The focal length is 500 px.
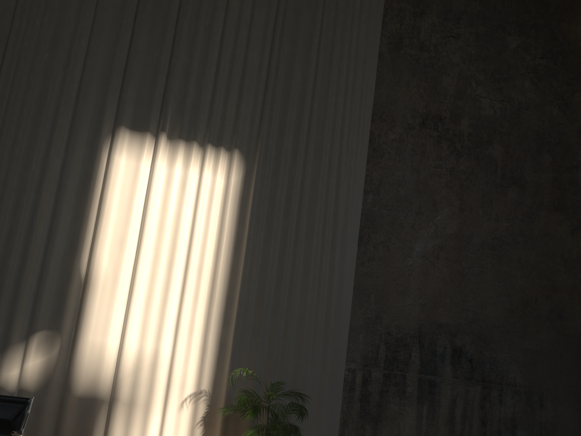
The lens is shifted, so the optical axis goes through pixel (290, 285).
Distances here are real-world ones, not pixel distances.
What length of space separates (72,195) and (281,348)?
11.3 ft

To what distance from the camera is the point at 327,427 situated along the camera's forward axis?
680cm

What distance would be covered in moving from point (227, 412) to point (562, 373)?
5.24 meters

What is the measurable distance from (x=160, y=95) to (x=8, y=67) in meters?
1.98

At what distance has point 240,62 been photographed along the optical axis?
24.0 ft

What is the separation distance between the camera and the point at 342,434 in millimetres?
6985

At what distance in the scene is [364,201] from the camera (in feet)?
24.6

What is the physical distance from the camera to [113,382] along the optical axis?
6.41m

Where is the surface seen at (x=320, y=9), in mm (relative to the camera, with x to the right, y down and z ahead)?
(464, -4209, 7622)

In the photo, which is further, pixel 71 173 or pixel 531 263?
pixel 531 263

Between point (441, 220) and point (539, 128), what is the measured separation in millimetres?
2438

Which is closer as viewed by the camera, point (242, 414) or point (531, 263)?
point (242, 414)

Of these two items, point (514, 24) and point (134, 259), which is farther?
point (514, 24)

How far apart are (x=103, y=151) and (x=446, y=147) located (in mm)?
5127

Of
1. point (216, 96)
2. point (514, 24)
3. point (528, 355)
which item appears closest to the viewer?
point (216, 96)

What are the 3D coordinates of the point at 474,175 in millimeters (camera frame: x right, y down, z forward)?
(2905, -1736, 7891)

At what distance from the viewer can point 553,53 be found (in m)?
8.47

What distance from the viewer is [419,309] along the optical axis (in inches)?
293

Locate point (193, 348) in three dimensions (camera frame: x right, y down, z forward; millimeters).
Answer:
(-1288, 839, 6600)

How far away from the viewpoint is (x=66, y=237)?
6.52 metres

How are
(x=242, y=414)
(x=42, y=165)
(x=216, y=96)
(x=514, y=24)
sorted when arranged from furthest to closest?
1. (x=514, y=24)
2. (x=216, y=96)
3. (x=42, y=165)
4. (x=242, y=414)

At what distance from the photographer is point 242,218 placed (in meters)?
6.99

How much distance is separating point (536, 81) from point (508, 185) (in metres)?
1.96
